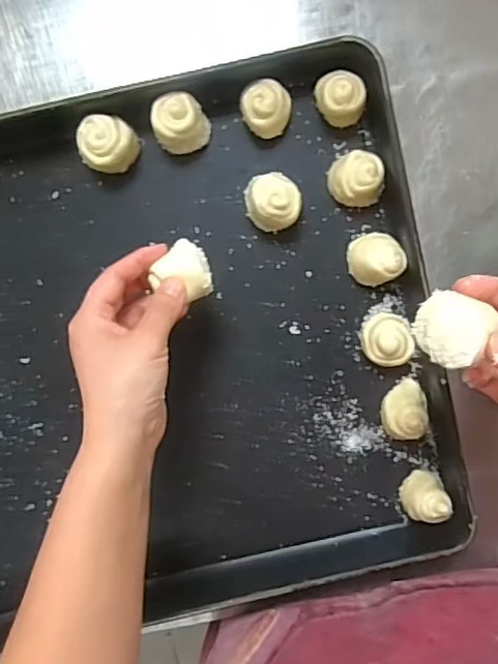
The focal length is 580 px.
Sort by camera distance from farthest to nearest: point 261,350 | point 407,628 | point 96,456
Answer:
point 261,350 → point 407,628 → point 96,456

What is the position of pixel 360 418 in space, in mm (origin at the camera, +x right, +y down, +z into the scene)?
(94, 72, 487)

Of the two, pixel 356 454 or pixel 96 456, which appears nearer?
pixel 96 456

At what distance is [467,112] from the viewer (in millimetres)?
458

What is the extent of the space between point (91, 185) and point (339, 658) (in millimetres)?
377

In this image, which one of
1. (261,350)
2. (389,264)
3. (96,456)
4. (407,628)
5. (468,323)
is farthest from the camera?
(261,350)

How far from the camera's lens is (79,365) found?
0.359m

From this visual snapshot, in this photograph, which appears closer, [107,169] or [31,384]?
[107,169]

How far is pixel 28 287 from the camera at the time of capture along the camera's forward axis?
477mm

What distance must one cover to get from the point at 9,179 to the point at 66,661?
0.346 m

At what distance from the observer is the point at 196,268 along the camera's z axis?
1.278 ft

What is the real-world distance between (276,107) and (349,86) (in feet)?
0.179

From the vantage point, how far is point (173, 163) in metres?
0.460

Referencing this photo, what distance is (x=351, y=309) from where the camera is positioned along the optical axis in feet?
1.555

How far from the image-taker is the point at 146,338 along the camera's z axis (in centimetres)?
35.2

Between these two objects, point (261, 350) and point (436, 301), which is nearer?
point (436, 301)

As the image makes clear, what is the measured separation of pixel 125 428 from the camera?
0.339 meters

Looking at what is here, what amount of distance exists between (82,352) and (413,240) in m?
0.247

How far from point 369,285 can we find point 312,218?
0.072m

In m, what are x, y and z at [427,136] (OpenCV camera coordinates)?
(0.143, -0.157, 0.459)

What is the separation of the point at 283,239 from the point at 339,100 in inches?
4.43

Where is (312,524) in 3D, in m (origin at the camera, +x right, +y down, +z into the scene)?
(0.053, 0.162, 0.494)

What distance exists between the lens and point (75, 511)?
1.061 feet
